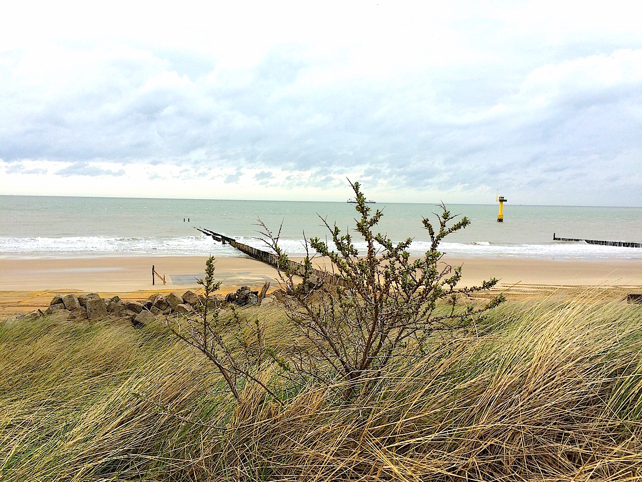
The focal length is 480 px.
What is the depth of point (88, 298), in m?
8.562
